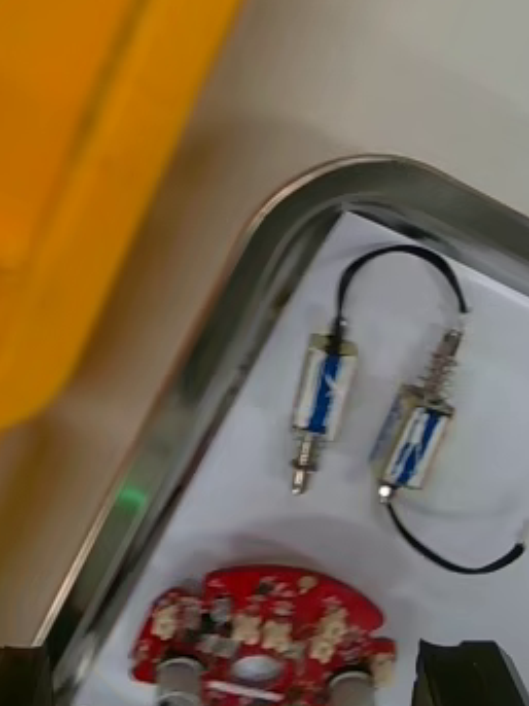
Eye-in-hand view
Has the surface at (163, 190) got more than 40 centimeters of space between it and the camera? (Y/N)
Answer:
N
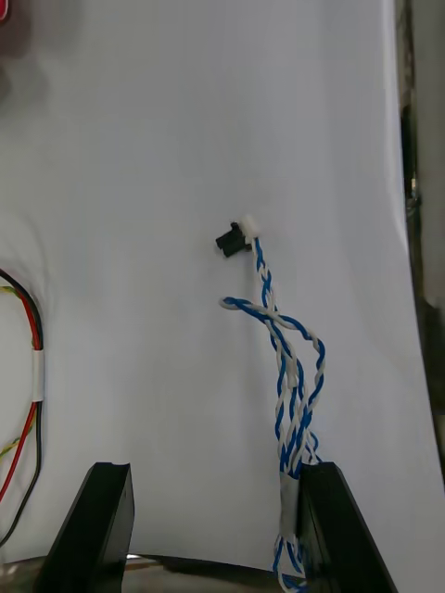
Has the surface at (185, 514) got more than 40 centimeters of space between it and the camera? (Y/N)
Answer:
N
